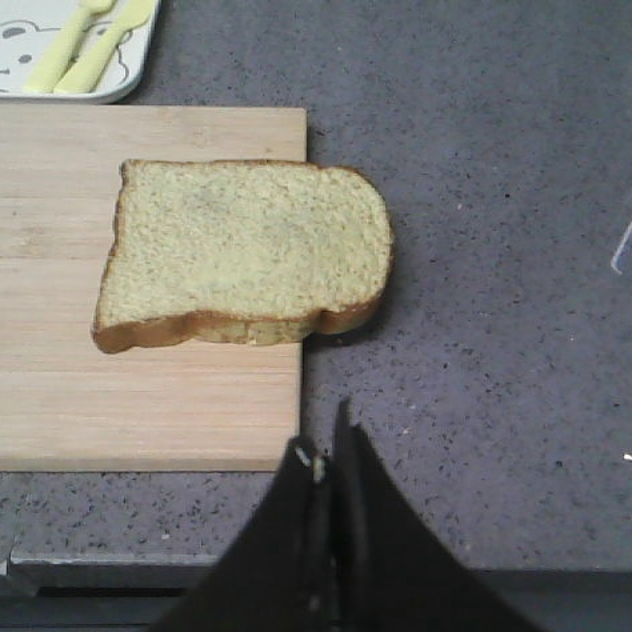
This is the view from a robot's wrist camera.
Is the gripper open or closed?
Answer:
Closed, or nearly so
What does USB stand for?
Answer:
Universal Serial Bus
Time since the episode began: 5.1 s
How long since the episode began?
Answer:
5.1 s
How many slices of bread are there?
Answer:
There is one slice of bread.
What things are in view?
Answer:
Bread, wooden board, yellow utensils, white tray, speckled grey countertop, black gripper
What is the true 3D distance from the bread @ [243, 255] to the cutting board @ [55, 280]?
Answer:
9.6 centimeters.
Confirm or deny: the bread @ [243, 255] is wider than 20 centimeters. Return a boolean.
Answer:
False
